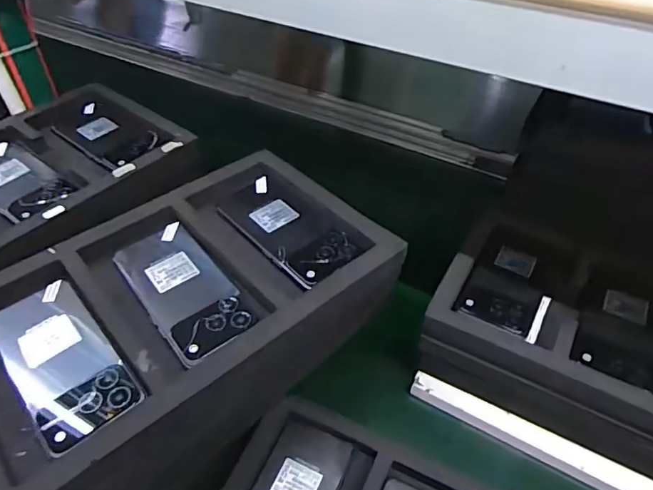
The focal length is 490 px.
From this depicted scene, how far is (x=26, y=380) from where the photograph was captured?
1.253ft

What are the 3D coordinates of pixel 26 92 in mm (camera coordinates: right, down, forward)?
(-417, -211, 675)

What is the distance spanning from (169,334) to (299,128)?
45.3 centimetres

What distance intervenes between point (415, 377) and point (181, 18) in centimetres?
165.8

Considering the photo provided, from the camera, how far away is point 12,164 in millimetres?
602

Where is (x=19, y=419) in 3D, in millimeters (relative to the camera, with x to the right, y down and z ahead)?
(-231, 131, 354)

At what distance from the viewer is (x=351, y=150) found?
79.3 centimetres

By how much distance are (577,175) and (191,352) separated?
0.468 metres

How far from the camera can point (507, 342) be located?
47.7 cm

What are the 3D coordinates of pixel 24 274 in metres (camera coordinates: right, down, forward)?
(-0.281, 0.029, 0.444)

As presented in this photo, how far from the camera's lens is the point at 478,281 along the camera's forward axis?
0.540 m

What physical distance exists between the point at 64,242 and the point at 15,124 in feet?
0.904

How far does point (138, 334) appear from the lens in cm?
39.4

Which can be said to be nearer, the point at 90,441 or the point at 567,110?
the point at 90,441

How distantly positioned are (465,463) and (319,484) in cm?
15.6

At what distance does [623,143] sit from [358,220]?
1.060ft

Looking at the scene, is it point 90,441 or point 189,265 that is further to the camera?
point 189,265

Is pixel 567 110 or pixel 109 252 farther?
pixel 567 110

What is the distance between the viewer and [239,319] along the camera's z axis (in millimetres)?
407

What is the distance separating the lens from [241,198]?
52.1 cm

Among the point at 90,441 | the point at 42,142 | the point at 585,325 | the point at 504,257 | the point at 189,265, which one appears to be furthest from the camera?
the point at 42,142

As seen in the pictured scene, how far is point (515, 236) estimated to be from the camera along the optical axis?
0.580 m

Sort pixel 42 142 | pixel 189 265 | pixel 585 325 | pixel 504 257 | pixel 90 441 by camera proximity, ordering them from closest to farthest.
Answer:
pixel 90 441
pixel 189 265
pixel 585 325
pixel 504 257
pixel 42 142
